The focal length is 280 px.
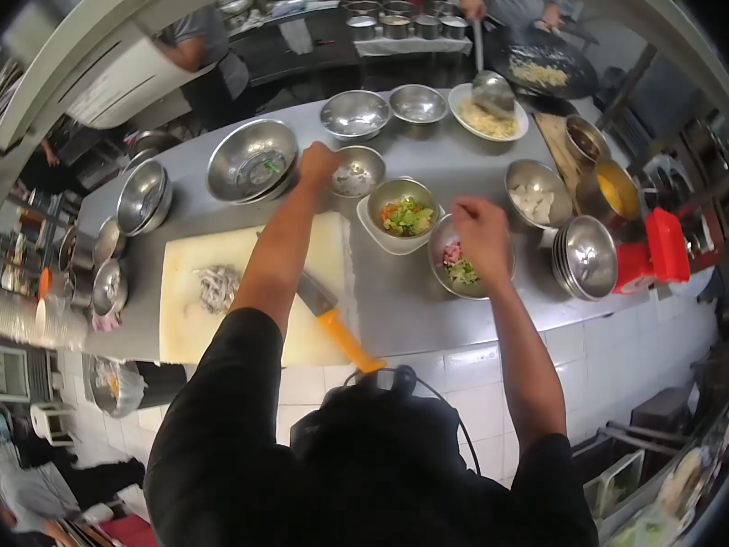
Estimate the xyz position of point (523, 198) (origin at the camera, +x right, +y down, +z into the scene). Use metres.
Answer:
(0.356, -0.168, 0.538)

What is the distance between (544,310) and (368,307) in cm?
37.9

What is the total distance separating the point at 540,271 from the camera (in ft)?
1.803

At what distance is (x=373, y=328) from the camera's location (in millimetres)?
567

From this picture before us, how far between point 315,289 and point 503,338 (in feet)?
1.049

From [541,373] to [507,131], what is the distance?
0.578 metres

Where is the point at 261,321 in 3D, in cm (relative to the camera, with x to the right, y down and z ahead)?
(-9.9, 4.6, 25.3)

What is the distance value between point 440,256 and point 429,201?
0.370 ft

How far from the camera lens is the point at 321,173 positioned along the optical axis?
0.468 metres

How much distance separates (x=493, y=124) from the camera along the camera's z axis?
0.561 meters

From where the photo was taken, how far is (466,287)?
1.703ft

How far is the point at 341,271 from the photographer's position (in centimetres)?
54.3

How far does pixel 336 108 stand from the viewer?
59.9 centimetres

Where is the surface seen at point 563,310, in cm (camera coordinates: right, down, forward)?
(43.9, 7.9, 49.6)

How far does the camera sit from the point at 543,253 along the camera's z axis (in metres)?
0.566

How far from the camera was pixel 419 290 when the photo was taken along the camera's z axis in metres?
0.561
